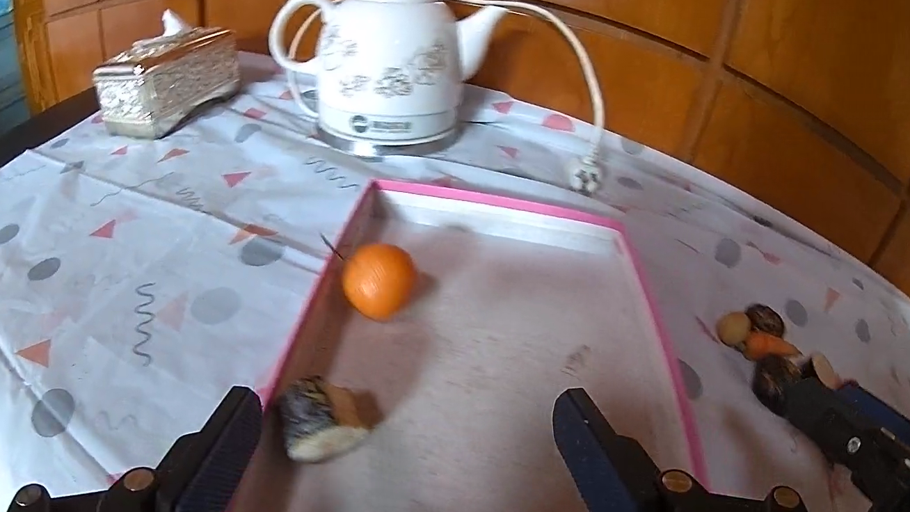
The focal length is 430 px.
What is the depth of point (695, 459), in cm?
14.4
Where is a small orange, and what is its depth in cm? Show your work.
Pixel: (380, 273)
Edges: (352, 305), (406, 252)
Apparent size = sqrt((406 - 352)^2 + (305 - 252)^2) = 76 px
True size ≈ 3.8 cm
Depth = focal length * true size / apparent size = 430 * 3.8 / 76 = 21.5 cm
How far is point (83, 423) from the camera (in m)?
0.16
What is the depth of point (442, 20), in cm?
33.8
